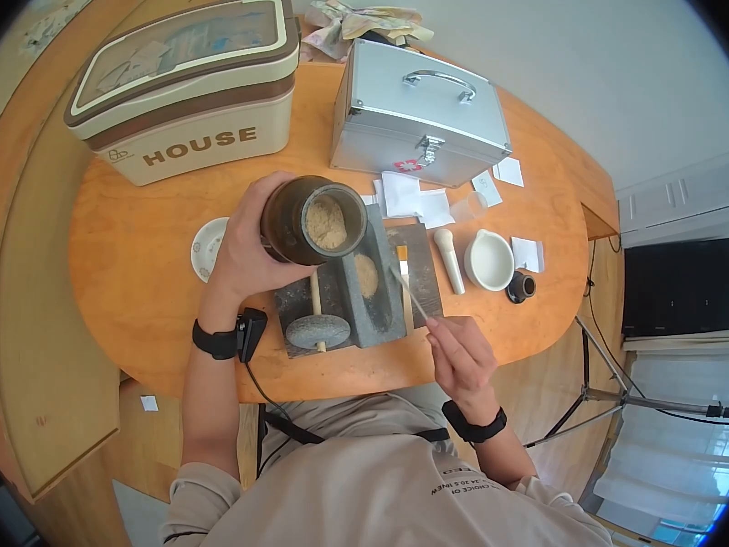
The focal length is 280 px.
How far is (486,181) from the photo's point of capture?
1.626 ft

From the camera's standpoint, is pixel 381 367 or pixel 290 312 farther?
pixel 381 367

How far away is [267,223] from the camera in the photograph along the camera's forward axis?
23.0 cm

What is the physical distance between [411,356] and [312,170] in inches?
13.17

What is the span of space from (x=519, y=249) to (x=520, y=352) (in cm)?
20.2

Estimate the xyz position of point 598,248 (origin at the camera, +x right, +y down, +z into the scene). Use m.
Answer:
(1.860, -0.210, 1.637)

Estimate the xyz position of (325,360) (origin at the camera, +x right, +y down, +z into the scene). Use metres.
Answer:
(-0.056, 0.125, 0.387)

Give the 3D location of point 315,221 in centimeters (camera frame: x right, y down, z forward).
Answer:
(-4.1, -4.5, 23.3)

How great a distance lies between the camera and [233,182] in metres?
0.38

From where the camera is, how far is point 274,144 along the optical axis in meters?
0.37

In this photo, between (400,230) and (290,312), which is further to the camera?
(400,230)

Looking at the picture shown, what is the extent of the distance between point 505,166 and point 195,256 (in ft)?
2.00

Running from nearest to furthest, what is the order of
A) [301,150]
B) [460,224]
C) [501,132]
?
1. [501,132]
2. [301,150]
3. [460,224]

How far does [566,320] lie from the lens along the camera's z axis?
525 millimetres

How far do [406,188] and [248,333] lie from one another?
31.4cm

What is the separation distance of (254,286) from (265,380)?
167mm

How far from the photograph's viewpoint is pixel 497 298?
475mm

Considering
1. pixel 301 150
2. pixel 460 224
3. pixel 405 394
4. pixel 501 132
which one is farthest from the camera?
pixel 405 394

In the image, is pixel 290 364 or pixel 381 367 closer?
pixel 290 364

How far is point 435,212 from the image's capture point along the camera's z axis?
445 millimetres

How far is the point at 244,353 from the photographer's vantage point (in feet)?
1.08

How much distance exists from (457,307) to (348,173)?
0.28m

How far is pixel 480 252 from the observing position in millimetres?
427
